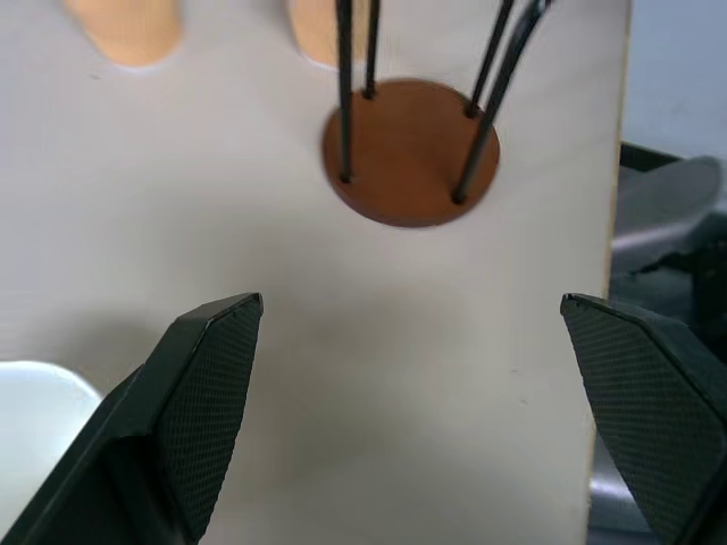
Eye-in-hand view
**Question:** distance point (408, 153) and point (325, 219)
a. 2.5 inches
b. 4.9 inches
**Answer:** a

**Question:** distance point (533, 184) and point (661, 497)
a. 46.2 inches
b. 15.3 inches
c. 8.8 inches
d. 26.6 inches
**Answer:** c

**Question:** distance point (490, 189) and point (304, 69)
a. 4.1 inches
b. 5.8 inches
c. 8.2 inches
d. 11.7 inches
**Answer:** b

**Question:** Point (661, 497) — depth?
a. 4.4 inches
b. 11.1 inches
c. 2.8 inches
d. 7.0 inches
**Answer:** c

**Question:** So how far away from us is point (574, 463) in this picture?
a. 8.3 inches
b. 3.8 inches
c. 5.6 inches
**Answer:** a

